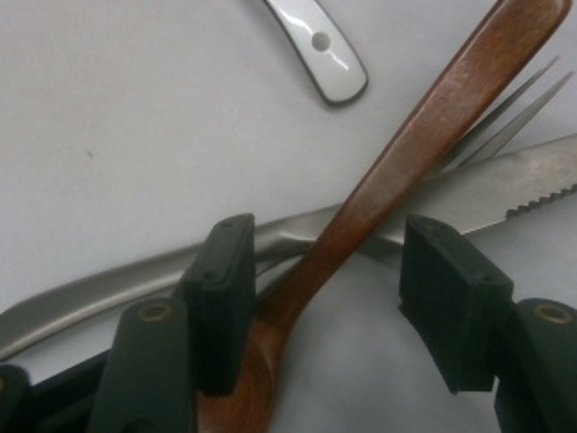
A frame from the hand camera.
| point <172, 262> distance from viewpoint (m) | 0.108 |
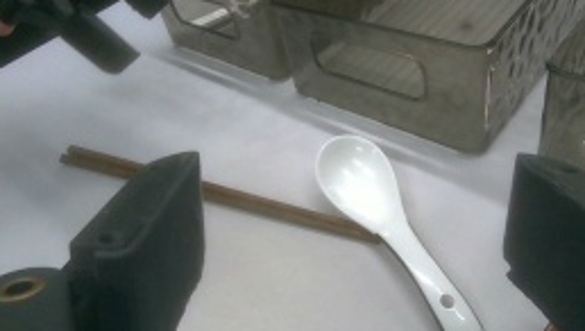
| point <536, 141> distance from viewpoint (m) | 0.286 |
